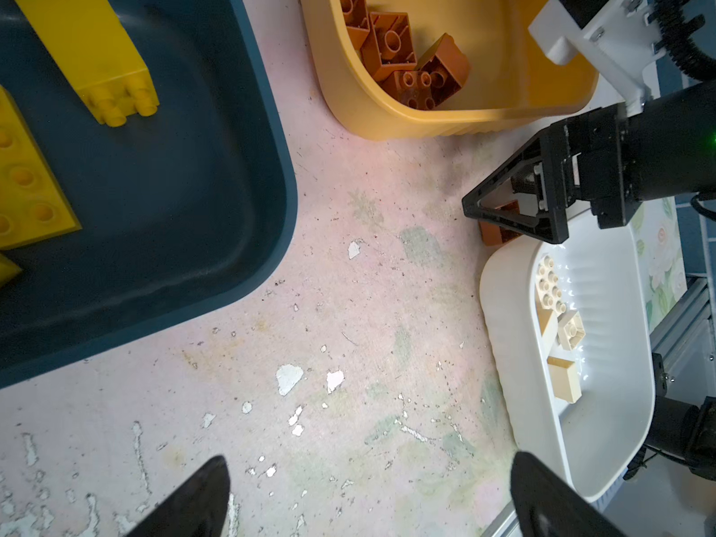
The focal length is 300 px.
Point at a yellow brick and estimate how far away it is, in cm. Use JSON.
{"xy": [80, 30], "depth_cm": 13.2}
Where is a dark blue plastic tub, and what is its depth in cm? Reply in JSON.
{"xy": [179, 185], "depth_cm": 17.7}
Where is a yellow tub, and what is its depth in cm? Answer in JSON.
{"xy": [516, 90], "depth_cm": 29.7}
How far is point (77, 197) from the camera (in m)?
0.157
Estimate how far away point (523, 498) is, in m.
0.084
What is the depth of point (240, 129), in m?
0.175
